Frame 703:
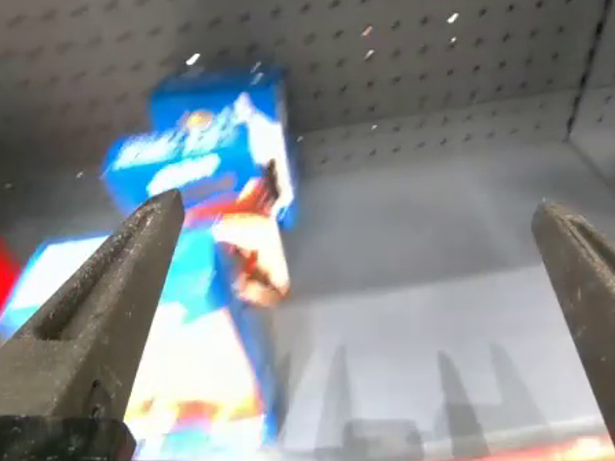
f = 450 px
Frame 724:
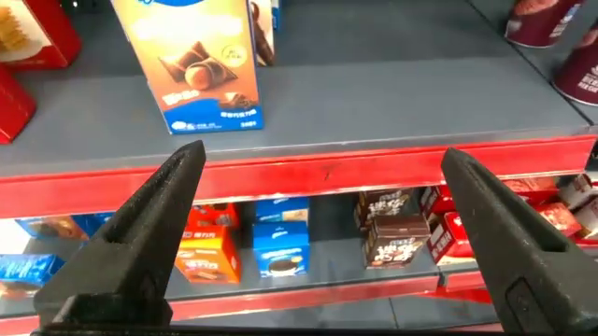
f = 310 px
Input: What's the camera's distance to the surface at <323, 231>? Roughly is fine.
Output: roughly 69 centimetres
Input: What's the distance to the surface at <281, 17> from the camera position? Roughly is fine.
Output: roughly 43 centimetres
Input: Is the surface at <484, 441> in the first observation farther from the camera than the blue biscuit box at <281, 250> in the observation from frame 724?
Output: no
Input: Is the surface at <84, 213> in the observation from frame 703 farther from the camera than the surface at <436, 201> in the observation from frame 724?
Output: no
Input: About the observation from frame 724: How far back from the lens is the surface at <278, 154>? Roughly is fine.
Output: roughly 29 centimetres
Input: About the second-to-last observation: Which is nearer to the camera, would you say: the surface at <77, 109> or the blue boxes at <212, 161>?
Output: the blue boxes at <212, 161>
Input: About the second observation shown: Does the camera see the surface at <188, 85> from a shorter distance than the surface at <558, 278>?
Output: no
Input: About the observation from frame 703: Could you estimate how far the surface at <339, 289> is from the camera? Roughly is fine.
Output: roughly 36 centimetres
